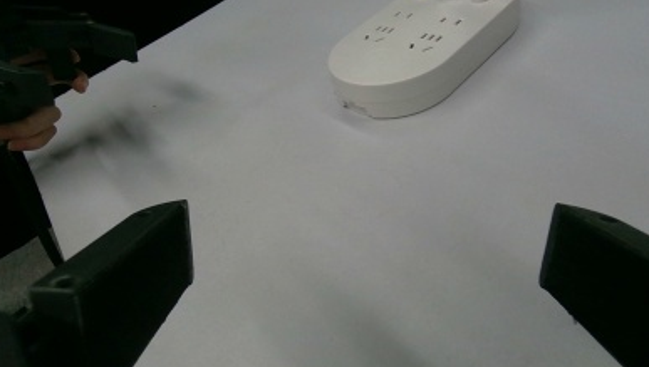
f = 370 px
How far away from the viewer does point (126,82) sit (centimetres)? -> Around 46 cm.
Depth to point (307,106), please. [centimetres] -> Around 30 cm.
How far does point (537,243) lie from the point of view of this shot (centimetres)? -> Around 17 cm.
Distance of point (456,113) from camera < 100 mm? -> No.
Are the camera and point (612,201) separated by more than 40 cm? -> No.
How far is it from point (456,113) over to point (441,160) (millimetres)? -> Around 45 mm.
